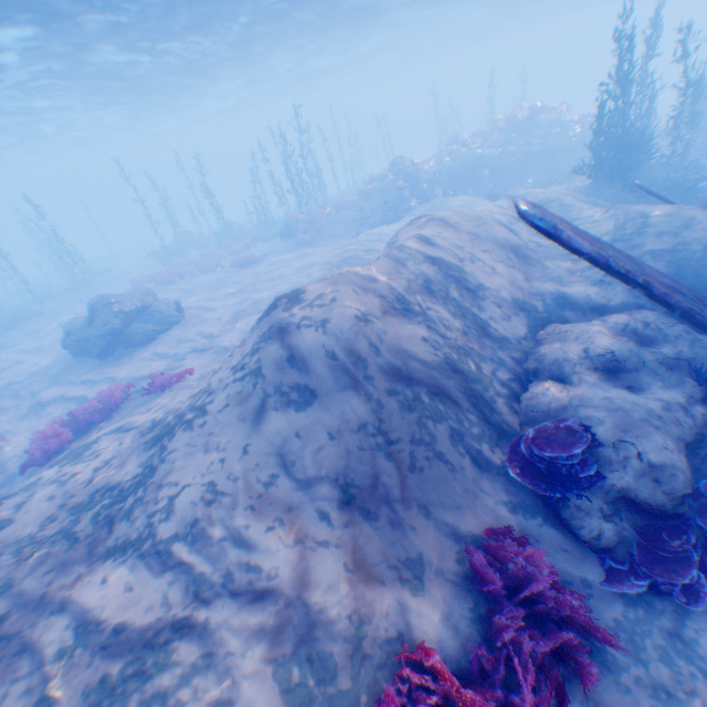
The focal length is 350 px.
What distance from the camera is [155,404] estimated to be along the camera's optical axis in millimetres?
9070

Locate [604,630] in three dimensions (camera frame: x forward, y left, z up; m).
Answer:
(3.77, -2.68, -2.95)

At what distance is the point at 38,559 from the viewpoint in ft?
15.5

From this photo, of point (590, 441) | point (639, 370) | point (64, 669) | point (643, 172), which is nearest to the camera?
point (64, 669)

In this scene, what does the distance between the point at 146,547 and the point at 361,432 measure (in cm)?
307

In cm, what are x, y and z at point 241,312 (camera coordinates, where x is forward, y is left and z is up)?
(1543, 489, 181)

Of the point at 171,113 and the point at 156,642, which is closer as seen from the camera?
the point at 156,642

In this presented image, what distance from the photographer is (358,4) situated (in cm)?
2325

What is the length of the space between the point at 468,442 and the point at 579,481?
5.06ft

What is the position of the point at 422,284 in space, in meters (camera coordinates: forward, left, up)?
(7.04, -1.37, 1.37)

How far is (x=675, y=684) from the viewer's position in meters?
3.86

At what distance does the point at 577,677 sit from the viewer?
3824mm

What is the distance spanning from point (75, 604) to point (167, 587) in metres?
1.04

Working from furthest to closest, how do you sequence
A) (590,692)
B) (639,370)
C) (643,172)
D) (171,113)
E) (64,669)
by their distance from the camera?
(171,113) → (643,172) → (639,370) → (590,692) → (64,669)

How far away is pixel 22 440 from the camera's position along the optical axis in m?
11.1

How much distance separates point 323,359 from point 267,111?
2723 inches

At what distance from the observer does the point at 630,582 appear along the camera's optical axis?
15.0ft

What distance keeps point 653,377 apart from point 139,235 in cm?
7419

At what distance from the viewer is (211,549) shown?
4.26 m

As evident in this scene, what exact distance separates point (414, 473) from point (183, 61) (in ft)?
105

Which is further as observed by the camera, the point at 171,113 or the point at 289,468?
the point at 171,113

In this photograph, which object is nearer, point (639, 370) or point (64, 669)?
point (64, 669)

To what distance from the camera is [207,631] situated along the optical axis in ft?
12.0
